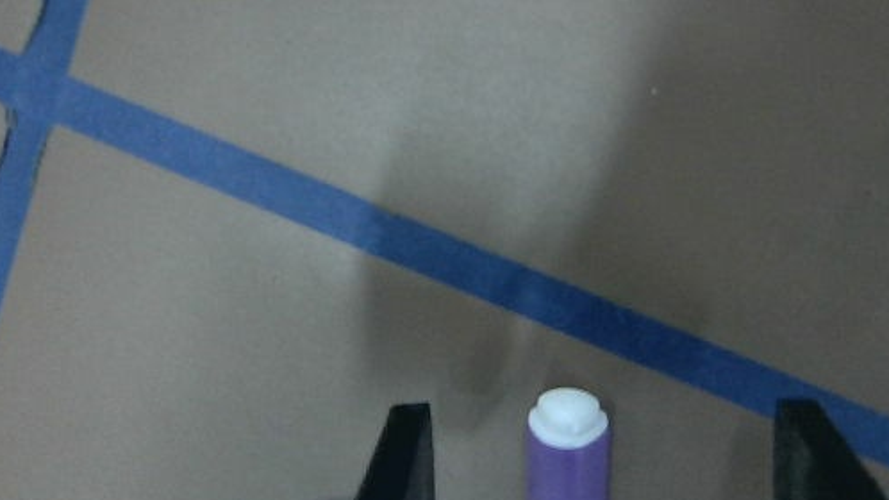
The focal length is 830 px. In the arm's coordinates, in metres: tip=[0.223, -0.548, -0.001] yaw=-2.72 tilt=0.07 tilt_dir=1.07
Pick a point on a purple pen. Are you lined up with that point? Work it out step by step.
Purple pen: pixel (570, 436)
Spot straight below the gripper: (601, 441)
Offset right in the picture ≈ -0.006 m
Offset up in the picture ≈ 0.003 m
Picture right, in the arm's axes = (cos(yaw), sin(yaw)) = (cos(-2.72), sin(-2.72)) = (-0.912, -0.409)
Picture up, in the arm's axes = (-sin(yaw), cos(yaw)) = (0.409, -0.912)
Move = offset right × picture right + offset up × picture up = -0.006 × (-0.912, -0.409) + 0.003 × (0.409, -0.912) = (0.007, 0.000) m
Goal = tip + move = (0.223, -0.548) + (0.007, 0.000) = (0.230, -0.548) m
Length of the move = √(0.007² + 0.000²) = 0.007 m
Lined up (within 0.02 m)? 0.007 < 0.02, so yes
